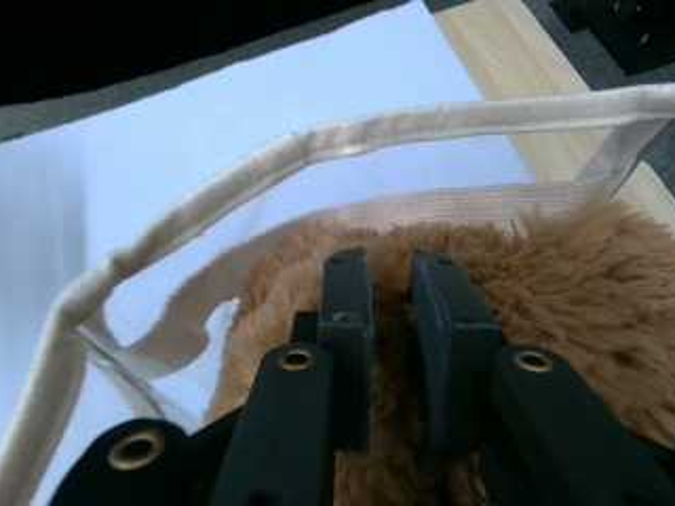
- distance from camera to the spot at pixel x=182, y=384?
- ~11.4 in
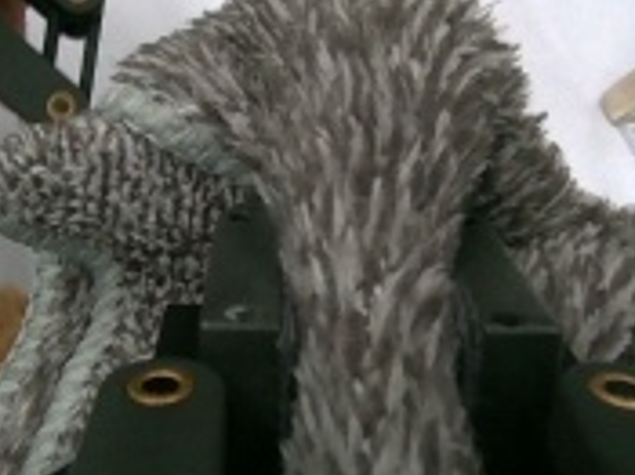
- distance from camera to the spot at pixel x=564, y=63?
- ~11.1 in
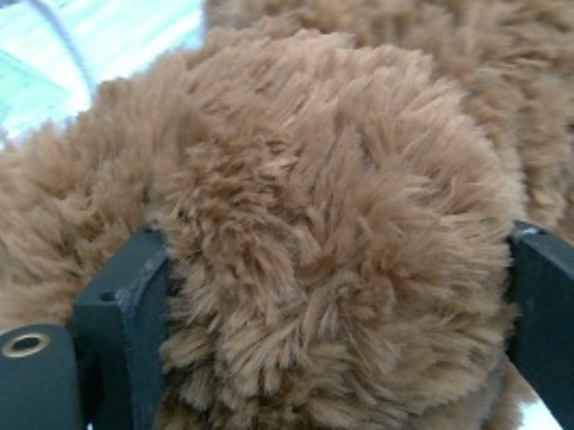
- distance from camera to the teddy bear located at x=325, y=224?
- ~3.3 in
